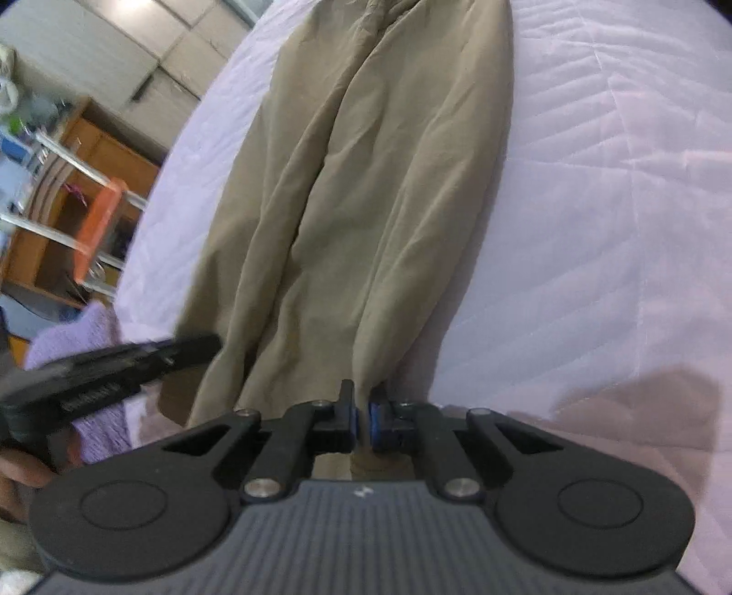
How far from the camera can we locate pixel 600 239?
0.128m

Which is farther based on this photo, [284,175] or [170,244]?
[170,244]

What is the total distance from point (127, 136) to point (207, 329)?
1707 millimetres

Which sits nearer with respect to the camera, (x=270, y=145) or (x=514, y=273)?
(x=514, y=273)

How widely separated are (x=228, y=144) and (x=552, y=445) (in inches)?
13.93

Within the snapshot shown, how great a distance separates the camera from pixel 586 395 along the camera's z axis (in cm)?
11.3

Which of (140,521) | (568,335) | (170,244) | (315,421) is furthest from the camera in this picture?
(170,244)

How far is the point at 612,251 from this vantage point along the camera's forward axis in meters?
0.124

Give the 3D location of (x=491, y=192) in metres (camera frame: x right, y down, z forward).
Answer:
(0.064, -0.059, 0.157)

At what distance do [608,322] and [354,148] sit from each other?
156 mm

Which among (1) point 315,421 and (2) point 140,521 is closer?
(2) point 140,521

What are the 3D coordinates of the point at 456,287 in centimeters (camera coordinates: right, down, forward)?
(4.2, -1.0, 15.3)

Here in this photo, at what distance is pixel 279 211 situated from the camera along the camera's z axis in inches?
7.22

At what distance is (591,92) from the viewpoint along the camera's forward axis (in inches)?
5.64

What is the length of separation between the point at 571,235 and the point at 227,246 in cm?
20.3

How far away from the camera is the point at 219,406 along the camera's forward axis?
161 millimetres

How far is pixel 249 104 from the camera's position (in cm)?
30.4

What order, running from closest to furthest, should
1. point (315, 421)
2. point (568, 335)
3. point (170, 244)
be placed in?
1. point (315, 421)
2. point (568, 335)
3. point (170, 244)

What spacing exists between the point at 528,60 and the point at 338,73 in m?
0.140

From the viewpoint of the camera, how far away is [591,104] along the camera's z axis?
142 mm

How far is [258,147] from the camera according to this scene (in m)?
0.243

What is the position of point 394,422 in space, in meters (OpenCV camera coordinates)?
(0.008, 0.033, 0.096)

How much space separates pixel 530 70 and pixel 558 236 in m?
0.130
